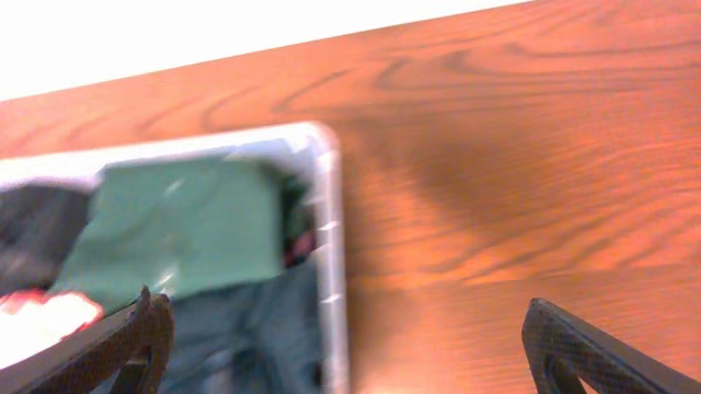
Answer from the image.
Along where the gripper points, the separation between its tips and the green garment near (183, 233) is 160 mm.
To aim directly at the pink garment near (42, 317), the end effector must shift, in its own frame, down.
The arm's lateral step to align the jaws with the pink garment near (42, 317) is 217 mm left.
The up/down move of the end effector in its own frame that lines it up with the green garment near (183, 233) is 67 mm down.
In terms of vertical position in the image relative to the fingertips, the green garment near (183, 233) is further up.
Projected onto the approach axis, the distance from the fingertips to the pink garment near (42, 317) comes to 117 mm.
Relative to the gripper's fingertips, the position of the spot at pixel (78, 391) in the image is lower.
